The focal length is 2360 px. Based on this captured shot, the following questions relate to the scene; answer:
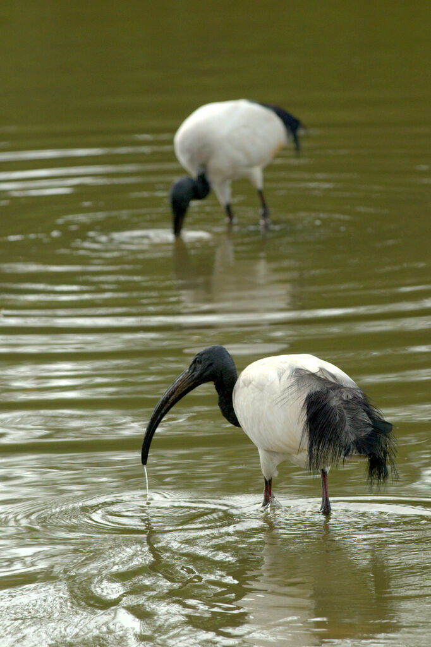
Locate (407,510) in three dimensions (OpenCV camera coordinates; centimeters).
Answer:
(83, 81, 1022)

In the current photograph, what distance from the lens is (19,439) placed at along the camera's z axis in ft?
41.2

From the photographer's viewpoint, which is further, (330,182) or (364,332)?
(330,182)

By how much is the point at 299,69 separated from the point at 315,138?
32.6 feet

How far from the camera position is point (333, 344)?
15211 mm

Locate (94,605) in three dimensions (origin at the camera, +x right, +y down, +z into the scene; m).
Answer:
(-0.45, 1.06, 8.85)

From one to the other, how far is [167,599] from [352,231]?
13.6 metres

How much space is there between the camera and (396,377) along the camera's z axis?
1380 cm

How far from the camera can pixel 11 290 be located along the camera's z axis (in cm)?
1902

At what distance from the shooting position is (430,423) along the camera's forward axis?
40.5ft

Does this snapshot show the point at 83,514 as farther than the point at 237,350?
No

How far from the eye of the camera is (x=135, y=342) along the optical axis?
626 inches

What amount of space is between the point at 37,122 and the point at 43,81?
6.73m

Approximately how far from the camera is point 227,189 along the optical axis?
2475 centimetres

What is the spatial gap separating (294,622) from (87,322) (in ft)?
28.6

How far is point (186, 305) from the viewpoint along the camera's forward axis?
707 inches

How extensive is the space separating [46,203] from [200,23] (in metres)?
26.4

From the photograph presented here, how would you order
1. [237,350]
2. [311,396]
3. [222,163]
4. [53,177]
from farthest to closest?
[53,177] → [222,163] → [237,350] → [311,396]

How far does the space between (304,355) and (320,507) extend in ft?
2.21

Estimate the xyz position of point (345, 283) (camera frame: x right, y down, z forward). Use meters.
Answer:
(1.02, -0.31, 18.53)

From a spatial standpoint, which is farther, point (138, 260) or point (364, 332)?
point (138, 260)

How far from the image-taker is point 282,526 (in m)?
10.1

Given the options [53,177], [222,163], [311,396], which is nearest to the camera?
[311,396]
